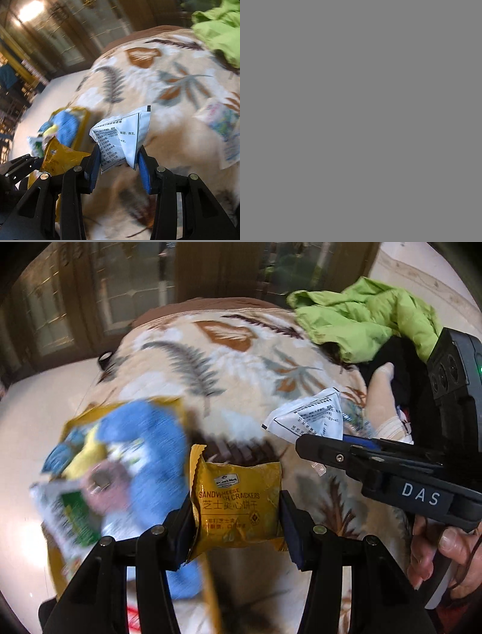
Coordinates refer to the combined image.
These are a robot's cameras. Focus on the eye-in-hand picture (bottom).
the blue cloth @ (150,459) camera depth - 14 cm
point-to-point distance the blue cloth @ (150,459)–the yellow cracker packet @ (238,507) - 9 cm
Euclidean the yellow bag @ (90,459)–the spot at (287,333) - 50 cm
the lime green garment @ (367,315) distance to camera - 33 cm
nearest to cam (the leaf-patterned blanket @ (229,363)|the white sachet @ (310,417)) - the white sachet
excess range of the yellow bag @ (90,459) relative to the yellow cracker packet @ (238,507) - 5 cm
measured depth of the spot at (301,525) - 8 cm
